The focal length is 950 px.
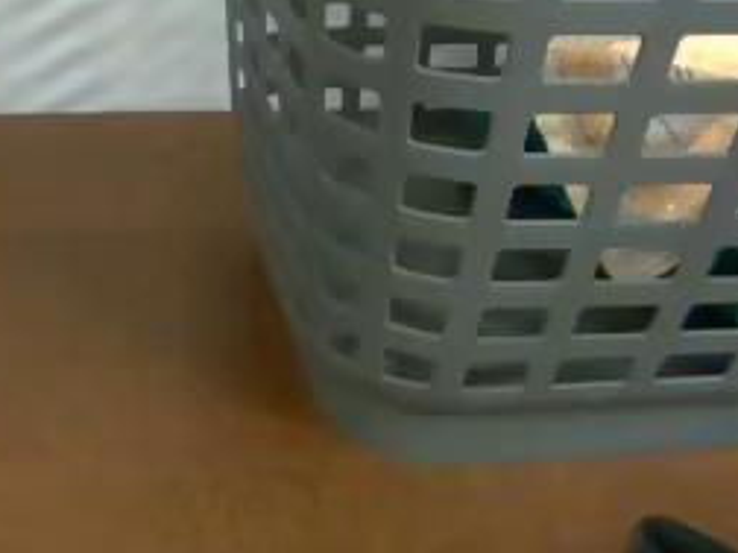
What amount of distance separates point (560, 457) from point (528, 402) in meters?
0.039

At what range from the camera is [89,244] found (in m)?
0.462

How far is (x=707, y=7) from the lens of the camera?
0.259 metres

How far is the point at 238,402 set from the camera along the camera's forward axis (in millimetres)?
381

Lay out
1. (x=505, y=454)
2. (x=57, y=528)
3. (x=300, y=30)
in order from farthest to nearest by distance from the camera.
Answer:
(x=505, y=454)
(x=57, y=528)
(x=300, y=30)

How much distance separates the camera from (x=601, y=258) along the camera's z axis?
0.320 metres

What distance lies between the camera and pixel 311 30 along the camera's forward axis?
0.278m

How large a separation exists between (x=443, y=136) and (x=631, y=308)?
10.2 cm

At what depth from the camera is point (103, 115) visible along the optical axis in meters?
0.595

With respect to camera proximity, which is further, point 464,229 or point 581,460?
point 581,460

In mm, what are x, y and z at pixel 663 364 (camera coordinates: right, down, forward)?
(103, 31, 377)

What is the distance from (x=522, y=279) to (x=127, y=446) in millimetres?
154

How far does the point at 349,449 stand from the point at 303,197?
10.3 centimetres

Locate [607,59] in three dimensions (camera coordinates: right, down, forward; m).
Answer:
(0.063, -0.059, 0.278)

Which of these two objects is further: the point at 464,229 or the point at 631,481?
the point at 631,481

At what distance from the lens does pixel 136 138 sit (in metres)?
0.570

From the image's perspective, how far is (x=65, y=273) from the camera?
17.18 inches

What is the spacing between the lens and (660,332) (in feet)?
1.126

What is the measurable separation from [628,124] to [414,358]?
109 mm

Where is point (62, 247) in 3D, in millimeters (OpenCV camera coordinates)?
(-152, -14, 456)

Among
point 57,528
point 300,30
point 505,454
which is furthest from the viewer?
point 505,454

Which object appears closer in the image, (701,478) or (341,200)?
(341,200)

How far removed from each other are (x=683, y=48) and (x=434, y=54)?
2.73 inches
